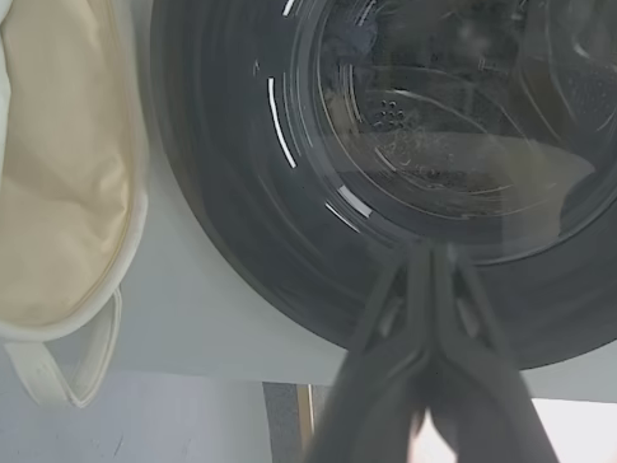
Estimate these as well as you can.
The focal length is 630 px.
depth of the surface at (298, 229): 21.2in.
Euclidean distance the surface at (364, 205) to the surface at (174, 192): 6.6in.
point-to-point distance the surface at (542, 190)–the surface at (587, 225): 1.9in.
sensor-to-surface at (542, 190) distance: 19.6in.
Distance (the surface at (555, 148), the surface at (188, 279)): 14.2in.
